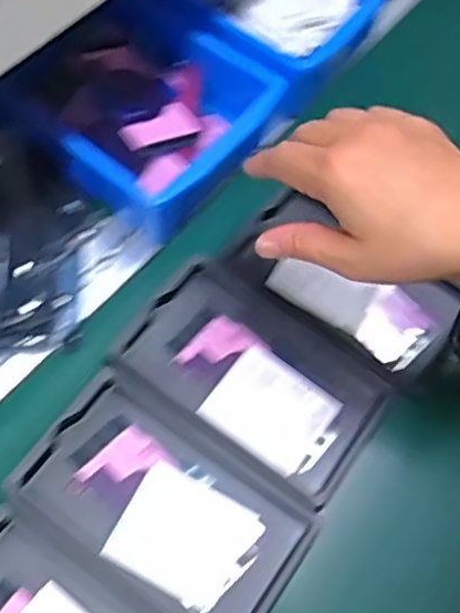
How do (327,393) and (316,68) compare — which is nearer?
(327,393)

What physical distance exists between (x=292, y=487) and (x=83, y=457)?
4.86 inches

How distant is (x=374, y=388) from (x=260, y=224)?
0.460 ft

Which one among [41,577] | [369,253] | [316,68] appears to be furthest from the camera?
[316,68]

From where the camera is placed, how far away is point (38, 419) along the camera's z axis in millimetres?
646

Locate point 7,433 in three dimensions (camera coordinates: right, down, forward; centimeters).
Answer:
(-19.4, 11.1, 64.1)

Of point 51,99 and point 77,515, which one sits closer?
point 77,515

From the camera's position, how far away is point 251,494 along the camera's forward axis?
0.419m

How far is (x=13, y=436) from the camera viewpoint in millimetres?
640

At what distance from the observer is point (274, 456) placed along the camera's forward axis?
0.426 meters

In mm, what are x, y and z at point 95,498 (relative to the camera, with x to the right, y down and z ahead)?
(-76, 109, 416)

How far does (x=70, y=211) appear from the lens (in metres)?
0.502

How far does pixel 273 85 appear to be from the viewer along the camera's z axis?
19.08 inches

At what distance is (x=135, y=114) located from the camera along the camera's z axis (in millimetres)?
493

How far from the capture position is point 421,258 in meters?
0.334

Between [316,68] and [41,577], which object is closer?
[41,577]

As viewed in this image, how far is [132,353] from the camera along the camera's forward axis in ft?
1.453

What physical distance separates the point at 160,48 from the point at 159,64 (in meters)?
0.012

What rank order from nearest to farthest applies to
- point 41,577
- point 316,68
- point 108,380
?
point 41,577
point 108,380
point 316,68

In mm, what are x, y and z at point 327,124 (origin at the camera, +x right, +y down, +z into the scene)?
(52, -96, 375)

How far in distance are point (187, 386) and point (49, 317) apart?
0.098m

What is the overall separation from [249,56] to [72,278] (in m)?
0.193

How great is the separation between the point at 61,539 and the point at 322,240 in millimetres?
216
